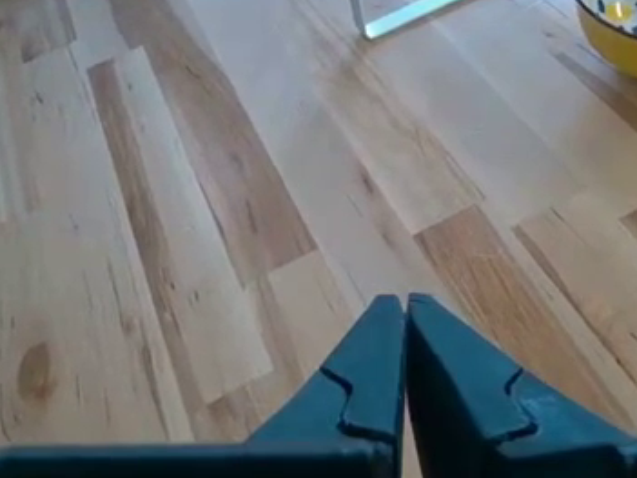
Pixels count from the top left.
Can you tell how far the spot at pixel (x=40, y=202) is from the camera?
Looks like 37cm.

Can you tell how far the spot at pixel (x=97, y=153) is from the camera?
Looks like 38cm.

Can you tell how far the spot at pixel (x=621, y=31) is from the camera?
Looks like 27cm.

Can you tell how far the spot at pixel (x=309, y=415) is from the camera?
Looks like 6cm.

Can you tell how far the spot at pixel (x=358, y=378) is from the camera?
Looks like 7cm.

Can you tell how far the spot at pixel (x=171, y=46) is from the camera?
Looks like 43cm.

